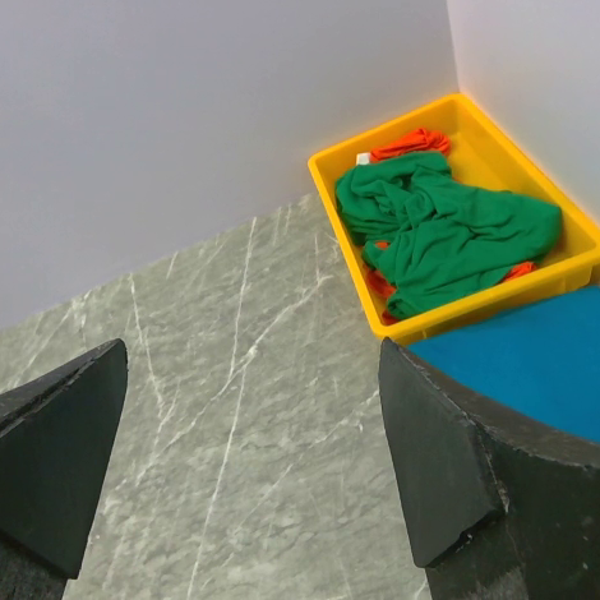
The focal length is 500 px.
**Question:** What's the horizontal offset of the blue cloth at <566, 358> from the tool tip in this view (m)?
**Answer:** 0.287 to the right

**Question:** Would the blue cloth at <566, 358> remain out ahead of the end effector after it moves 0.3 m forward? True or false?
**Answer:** false

